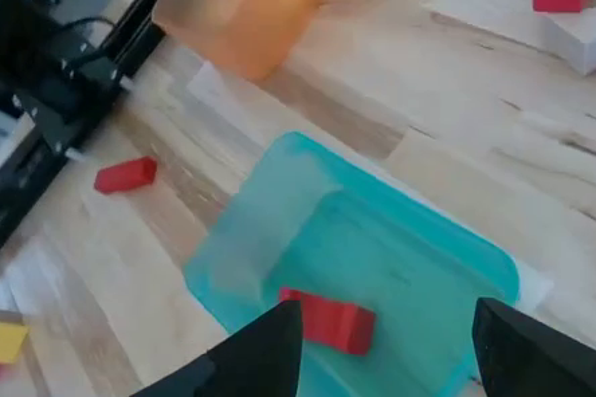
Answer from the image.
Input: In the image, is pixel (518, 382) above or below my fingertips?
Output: below
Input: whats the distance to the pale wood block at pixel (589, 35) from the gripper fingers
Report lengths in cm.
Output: 24.4 centimeters
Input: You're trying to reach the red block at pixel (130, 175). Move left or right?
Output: left
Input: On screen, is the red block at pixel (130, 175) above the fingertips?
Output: yes
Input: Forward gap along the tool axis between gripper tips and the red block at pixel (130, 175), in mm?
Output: 345 millimeters
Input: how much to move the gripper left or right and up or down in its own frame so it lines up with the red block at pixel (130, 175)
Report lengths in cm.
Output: 24.0 centimeters to the left / 3.4 centimeters down
